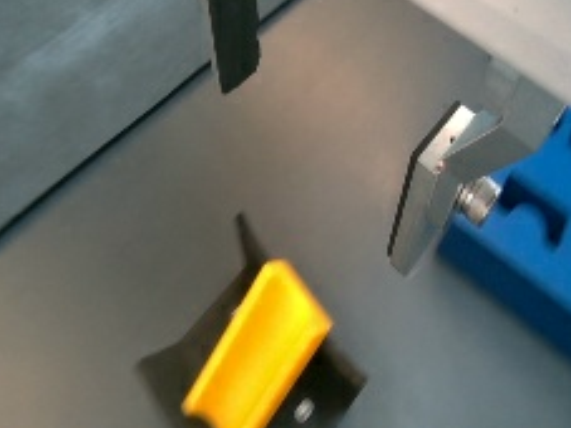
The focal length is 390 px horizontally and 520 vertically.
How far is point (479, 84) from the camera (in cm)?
41.4
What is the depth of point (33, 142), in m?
0.347
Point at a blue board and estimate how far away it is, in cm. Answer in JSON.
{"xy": [552, 247], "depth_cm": 30.9}
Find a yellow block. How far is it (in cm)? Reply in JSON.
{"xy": [272, 336], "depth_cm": 26.0}
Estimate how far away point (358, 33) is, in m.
0.437
